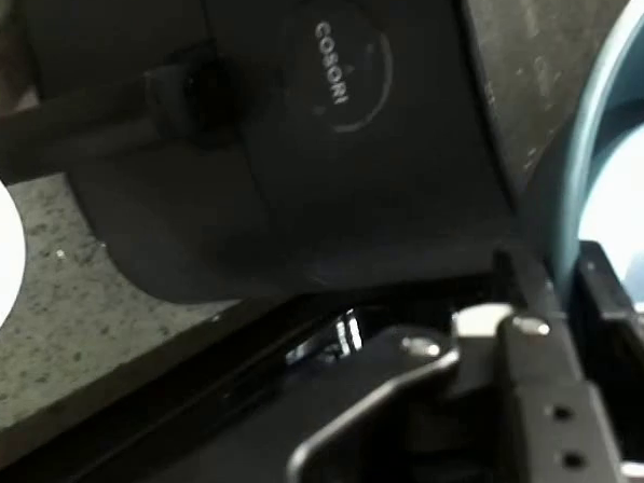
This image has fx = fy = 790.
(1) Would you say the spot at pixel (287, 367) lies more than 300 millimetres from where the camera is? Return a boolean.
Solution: True
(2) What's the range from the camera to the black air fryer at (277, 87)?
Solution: About 369 millimetres.
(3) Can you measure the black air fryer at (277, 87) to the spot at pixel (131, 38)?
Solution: The distance is about 93 millimetres.
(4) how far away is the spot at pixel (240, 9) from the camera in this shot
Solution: Estimated at 368 millimetres.
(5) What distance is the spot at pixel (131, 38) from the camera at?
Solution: Estimated at 411 millimetres.
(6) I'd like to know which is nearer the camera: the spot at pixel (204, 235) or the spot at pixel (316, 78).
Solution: Should be the spot at pixel (316, 78).
